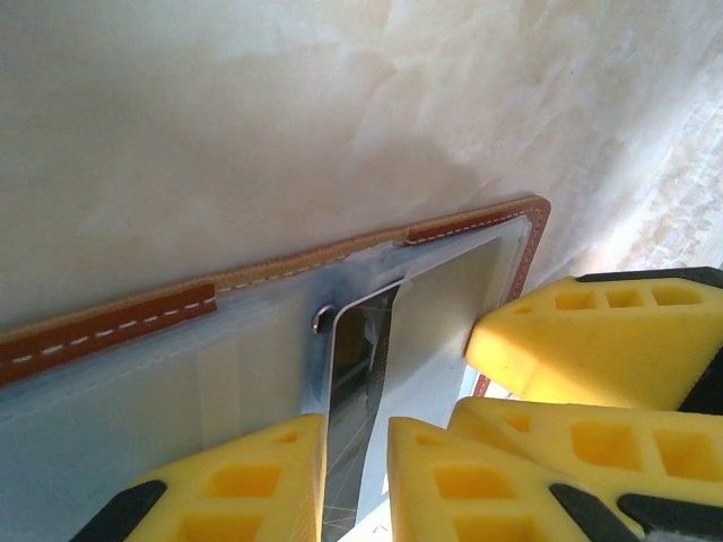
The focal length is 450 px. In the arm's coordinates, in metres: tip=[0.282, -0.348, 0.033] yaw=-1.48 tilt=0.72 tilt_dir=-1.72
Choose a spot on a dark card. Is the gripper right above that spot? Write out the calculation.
Dark card: at (364, 373)
Where the gripper would land: (334, 413)
Gap right in the picture: about 0.010 m
Gap up in the picture: about 0.006 m
Picture right, in the arm's axes = (cos(yaw), sin(yaw)) = (cos(-1.48), sin(-1.48)) = (0.091, -0.996)
Picture up, in the arm's axes = (-sin(yaw), cos(yaw)) = (0.996, 0.091)
Move = gap right * picture right + gap up * picture up = 0.010 * (0.091, -0.996) + 0.006 * (0.996, 0.091) = (0.007, -0.009) m
New position = tip + move = (0.282, -0.348) + (0.007, -0.009) = (0.289, -0.357) m
Distance to move = sqrt(0.007^2 + (-0.009)^2) = 0.011 m
Lined up (within 0.02 m)? 0.011 < 0.02, so yes
